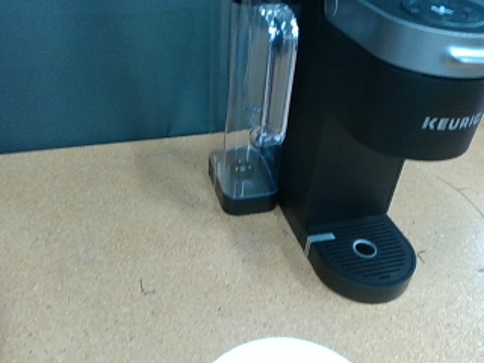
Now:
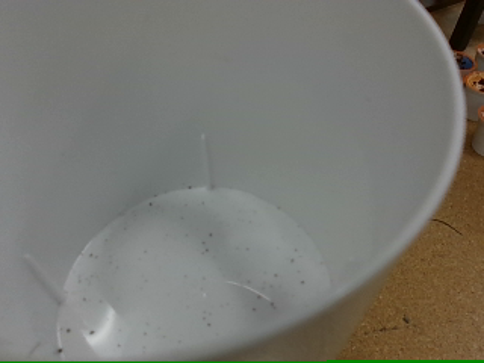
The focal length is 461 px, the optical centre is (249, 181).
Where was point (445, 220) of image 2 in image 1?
out of view
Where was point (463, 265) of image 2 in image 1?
out of view
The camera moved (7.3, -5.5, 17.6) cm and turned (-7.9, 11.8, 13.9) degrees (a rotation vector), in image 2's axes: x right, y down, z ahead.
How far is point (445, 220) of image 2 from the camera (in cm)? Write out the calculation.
Same point in image 1: out of view, so can't triangulate
Depth ≈ 42.0 cm
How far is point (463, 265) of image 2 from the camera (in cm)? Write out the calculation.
Same point in image 1: out of view, so can't triangulate
Depth ≈ 38.6 cm
